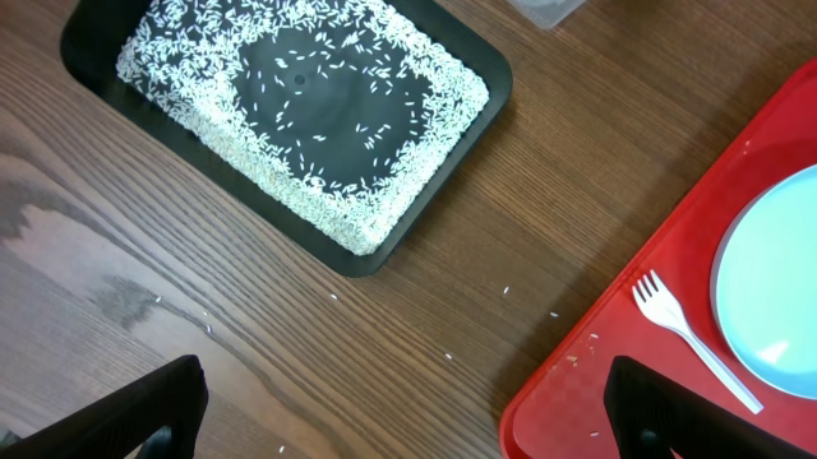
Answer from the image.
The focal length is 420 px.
which direction should the robot hand go, and how much, to face the red tray at x=554, y=426 straight on
Answer in a sentence. -> It needs 12.3 centimetres to the right and 22.8 centimetres down.
what's the side-to-side gap from the fingers to the fork
Tell me briefly. -> Best guess: 19.6 centimetres to the right.
how far left or right do the fingers have to go to be in line with the black tray at x=104, y=23
Tell me briefly. -> Should be 22.0 centimetres to the left.
Depth of the red tray at x=554, y=426 from the viewer? Tell me briefly. -> Roughly 34.6 centimetres from the viewpoint.
What vertical offset, in the gripper frame, lies between the black tray at x=104, y=23 and the gripper's approach axis? Answer in a sentence. -> Moving 7.6 centimetres up aligns it.
How far forward along the tool axis does the fork sit relative to the gripper's fingertips? Answer in a sentence. -> The fork is 19.7 centimetres ahead.
